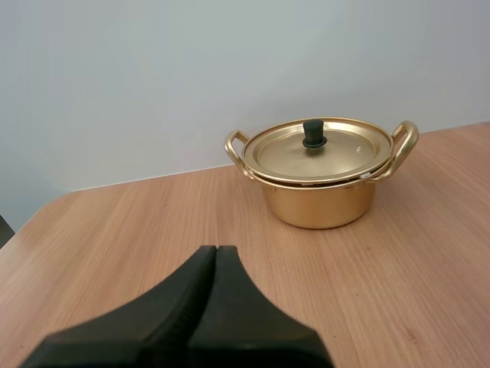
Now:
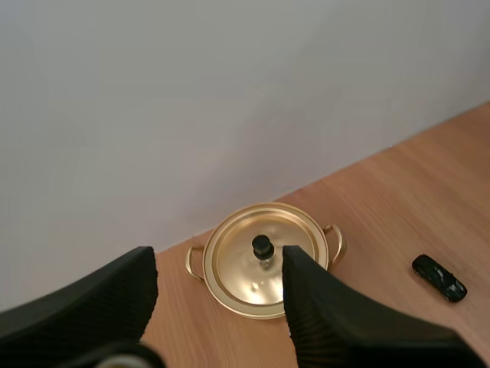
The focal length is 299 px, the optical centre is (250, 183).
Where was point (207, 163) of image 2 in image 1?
[276, 68]
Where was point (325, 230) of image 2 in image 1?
[395, 136]
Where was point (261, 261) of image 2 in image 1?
[308, 149]
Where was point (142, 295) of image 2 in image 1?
on the gripper
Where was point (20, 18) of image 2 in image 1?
out of view
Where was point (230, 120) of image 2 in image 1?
[309, 21]
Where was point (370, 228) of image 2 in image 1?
[453, 176]
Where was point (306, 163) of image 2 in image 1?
[383, 109]
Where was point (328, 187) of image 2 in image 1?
hidden
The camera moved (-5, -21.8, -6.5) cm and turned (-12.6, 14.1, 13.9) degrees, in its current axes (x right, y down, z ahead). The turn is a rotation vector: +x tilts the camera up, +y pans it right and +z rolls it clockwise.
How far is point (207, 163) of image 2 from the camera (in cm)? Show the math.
Match in image 1: (276, 68)
Lens distortion: small
With the camera's turn undone = (276, 68) rotated by (12.6, -14.1, -13.9) degrees = (159, -13)
Disparity in y = -13 − 163 = -176 px
Pixels from centre = -13 − 183 = -196 px
Depth = (focal length × move down − pixels from centre × move ahead) / disparity = (299 × (-21.8) − (-196) × (-6.5)) / (-176) = (-6518.2 − 1274) / (-176) = -7792.2 / (-176) = 44.3 cm
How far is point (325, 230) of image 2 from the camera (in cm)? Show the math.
Match in image 1: (395, 136)
Lens distortion: small
With the camera's turn undone = (395, 136) rotated by (12.6, -14.1, -13.9) degrees = (297, 47)
Disparity in y = 47 − 230 = -183 px
Pixels from centre = 47 − 183 = -136 px
Depth = (focal length × move down − pixels from centre × move ahead) / disparity = (299 × (-21.8) − (-136) × (-6.5)) / (-183) = (-6518.2 − 884) / (-183) = -7402.2 / (-183) = 40.4 cm
